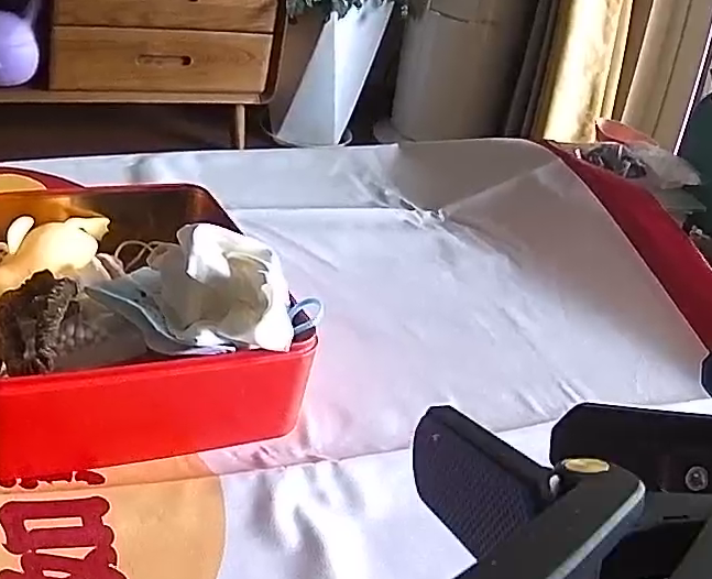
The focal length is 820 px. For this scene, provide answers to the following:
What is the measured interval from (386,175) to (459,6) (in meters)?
1.28

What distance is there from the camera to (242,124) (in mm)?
1880

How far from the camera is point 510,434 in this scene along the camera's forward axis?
0.48 m

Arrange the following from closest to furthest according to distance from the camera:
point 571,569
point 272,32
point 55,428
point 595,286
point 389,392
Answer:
point 571,569
point 55,428
point 389,392
point 595,286
point 272,32

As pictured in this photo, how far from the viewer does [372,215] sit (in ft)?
2.25

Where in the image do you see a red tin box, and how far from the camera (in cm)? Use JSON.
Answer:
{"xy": [135, 416], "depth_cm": 37.5}

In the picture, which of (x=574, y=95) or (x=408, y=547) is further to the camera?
(x=574, y=95)

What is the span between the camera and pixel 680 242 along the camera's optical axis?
648mm

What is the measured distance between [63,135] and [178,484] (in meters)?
1.57

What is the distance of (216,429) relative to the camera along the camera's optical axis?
0.41m

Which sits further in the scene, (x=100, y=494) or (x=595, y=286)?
(x=595, y=286)

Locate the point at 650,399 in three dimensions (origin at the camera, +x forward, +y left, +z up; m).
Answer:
(0.545, -0.208, -0.077)

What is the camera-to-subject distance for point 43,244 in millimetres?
456

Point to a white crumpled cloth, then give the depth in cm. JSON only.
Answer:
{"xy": [229, 284], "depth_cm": 39.4}

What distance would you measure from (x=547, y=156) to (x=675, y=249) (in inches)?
6.04

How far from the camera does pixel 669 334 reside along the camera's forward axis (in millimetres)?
602

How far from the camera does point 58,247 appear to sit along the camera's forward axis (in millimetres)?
459

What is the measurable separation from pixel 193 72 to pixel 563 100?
851 millimetres

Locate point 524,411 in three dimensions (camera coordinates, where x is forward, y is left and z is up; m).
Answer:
(0.506, -0.107, -0.076)

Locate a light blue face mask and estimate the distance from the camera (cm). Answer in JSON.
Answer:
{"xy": [163, 328], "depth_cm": 38.4}
